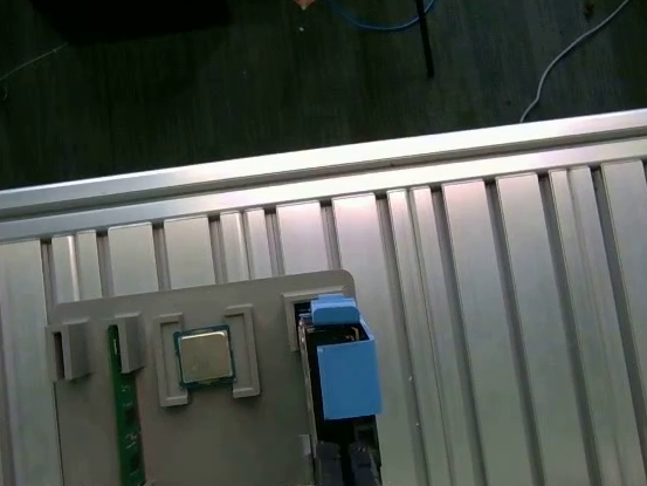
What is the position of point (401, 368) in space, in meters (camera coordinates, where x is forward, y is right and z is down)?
(0.317, 0.054, 0.086)

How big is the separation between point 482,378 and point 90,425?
0.877ft

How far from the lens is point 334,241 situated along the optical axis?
0.328 meters

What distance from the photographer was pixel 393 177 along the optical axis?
13.13 inches

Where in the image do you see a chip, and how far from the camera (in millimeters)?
(205, 356), 292 millimeters

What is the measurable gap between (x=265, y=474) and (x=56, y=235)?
8.56 inches

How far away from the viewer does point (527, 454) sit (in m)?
0.314

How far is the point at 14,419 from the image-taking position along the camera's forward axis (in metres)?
0.300

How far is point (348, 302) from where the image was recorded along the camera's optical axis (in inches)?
6.49

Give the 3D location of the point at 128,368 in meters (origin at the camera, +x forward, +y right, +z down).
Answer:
(0.280, -0.121, 0.077)

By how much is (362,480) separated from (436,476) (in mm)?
224

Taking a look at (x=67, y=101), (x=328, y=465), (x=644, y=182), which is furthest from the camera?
(x=67, y=101)

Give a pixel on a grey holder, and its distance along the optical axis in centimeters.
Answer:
[232,445], 29.9 centimeters

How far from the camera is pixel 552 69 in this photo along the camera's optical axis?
1.215 m

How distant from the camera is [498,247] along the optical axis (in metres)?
0.334

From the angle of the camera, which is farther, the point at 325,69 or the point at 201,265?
the point at 325,69

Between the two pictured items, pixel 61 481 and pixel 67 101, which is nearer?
pixel 61 481

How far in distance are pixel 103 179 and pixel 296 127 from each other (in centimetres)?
87.1

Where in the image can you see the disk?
(348, 374)

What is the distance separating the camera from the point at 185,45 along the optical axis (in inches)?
46.05
